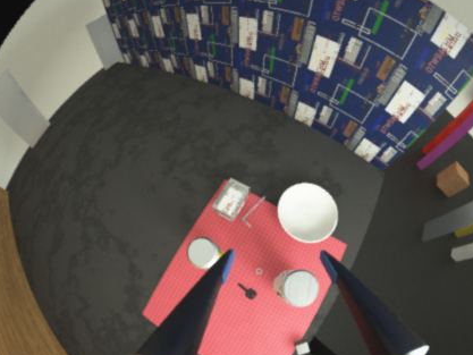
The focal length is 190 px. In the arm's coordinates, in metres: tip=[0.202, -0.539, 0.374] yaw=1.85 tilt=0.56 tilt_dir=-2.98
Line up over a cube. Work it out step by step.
Cube: pixel (301, 347)
Going straight down, the gripper lands at: (261, 266)
Error right in the picture ≈ 0.090 m
Error up in the picture ≈ -0.188 m
Picture right, in the arm's axes = (cos(yaw), sin(yaw)) = (cos(1.85), sin(1.85)) = (-0.276, 0.961)
Picture up, in the arm's axes = (-sin(yaw), cos(yaw)) = (-0.961, -0.276)
Move = error right × picture right + error up × picture up = 0.090 × (-0.276, 0.961) + (-0.188) × (-0.961, -0.276) = (0.156, 0.138) m
New position = tip + move = (0.202, -0.539) + (0.156, 0.138) = (0.358, -0.401) m
Distance to move = √(0.156² + 0.138²) = 0.208 m
Lined up before moving (within 0.02 m)? 0.208 ≥ 0.02, so no
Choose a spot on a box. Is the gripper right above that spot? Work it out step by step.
Box: pixel (231, 200)
Going straight down, the gripper lands at: (261, 266)
Error right in the picture ≈ -0.071 m
Error up in the picture ≈ 0.141 m
Picture right, in the arm's axes = (cos(yaw), sin(yaw)) = (cos(1.85), sin(1.85)) = (-0.276, 0.961)
Picture up, in the arm's axes = (-sin(yaw), cos(yaw)) = (-0.961, -0.276)
Move = error right × picture right + error up × picture up = -0.071 × (-0.276, 0.961) + 0.141 × (-0.961, -0.276) = (-0.116, -0.107) m
New position = tip + move = (0.202, -0.539) + (-0.116, -0.107) = (0.086, -0.646) m
Distance to move = √((-0.116)² + (-0.107)²) = 0.158 m
Lined up (within 0.02 m)? 0.158 ≥ 0.02, so no
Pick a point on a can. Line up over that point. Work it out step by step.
Can: pixel (296, 287)
Going straight down, the gripper lands at: (261, 266)
Error right in the picture ≈ 0.053 m
Error up in the picture ≈ -0.039 m
Picture right, in the arm's axes = (cos(yaw), sin(yaw)) = (cos(1.85), sin(1.85)) = (-0.276, 0.961)
Picture up, in the arm's axes = (-sin(yaw), cos(yaw)) = (-0.961, -0.276)
Move = error right × picture right + error up × picture up = 0.053 × (-0.276, 0.961) + (-0.039) × (-0.961, -0.276) = (0.023, 0.062) m
New position = tip + move = (0.202, -0.539) + (0.023, 0.062) = (0.225, -0.477) m
Distance to move = √(0.023² + 0.062²) = 0.066 m
Lined up before moving (within 0.02 m)? 0.066 ≥ 0.02, so no
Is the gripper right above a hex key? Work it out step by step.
Hex key: pixel (251, 211)
Going straight down, the gripper lands at: (261, 266)
Error right in the picture ≈ -0.027 m
Error up in the picture ≈ 0.130 m
Picture right, in the arm's axes = (cos(yaw), sin(yaw)) = (cos(1.85), sin(1.85)) = (-0.276, 0.961)
Picture up, in the arm's axes = (-sin(yaw), cos(yaw)) = (-0.961, -0.276)
Move = error right × picture right + error up × picture up = -0.027 × (-0.276, 0.961) + 0.130 × (-0.961, -0.276) = (-0.117, -0.062) m
New position = tip + move = (0.202, -0.539) + (-0.117, -0.062) = (0.085, -0.601) m
Distance to move = √((-0.117)² + (-0.062)²) = 0.132 m
Lined up (within 0.02 m)? 0.132 ≥ 0.02, so no
